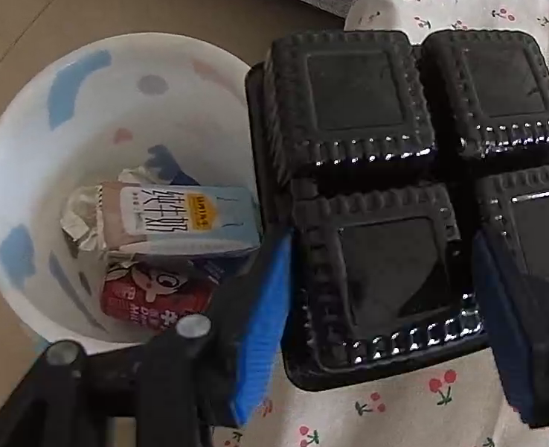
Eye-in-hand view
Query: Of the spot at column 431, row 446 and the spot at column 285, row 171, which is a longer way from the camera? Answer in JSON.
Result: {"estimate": "spot at column 431, row 446"}
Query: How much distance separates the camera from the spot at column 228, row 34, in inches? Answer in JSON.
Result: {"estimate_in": 24.7}
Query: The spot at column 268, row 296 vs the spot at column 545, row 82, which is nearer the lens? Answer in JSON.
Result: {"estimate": "spot at column 268, row 296"}
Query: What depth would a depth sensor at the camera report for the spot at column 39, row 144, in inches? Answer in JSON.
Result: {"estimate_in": 10.3}
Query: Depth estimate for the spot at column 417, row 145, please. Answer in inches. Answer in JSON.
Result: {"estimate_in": 4.9}
